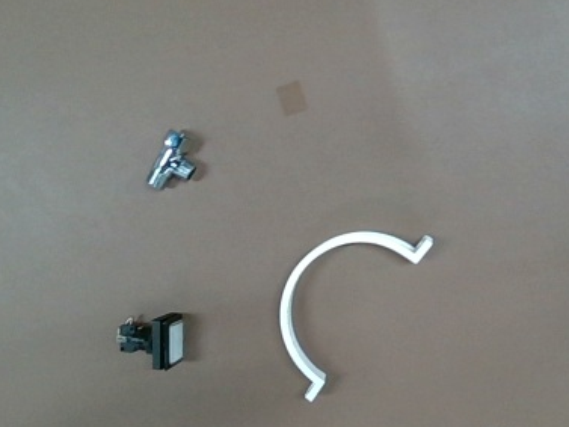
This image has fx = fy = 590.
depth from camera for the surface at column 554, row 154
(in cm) 53.9 cm
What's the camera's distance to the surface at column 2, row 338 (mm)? 632 mm
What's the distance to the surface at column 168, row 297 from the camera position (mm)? 604 mm
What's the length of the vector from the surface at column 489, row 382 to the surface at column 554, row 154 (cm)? 23.4 cm
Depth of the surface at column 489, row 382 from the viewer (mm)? 561 mm
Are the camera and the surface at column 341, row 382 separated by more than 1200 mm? no
